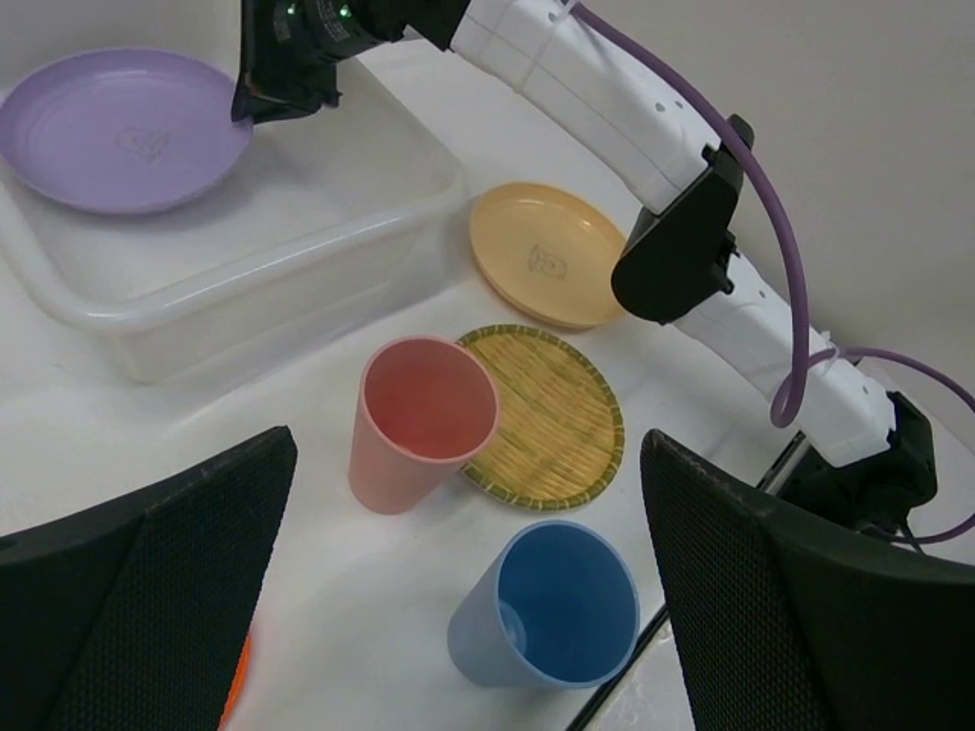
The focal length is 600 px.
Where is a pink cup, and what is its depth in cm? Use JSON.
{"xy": [428, 411], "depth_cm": 42.3}
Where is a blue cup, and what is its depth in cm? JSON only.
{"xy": [550, 620], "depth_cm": 39.7}
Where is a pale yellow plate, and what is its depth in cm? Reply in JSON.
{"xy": [546, 250], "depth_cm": 65.5}
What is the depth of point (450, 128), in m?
0.72
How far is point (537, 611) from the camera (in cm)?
40.9
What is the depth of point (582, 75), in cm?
36.4
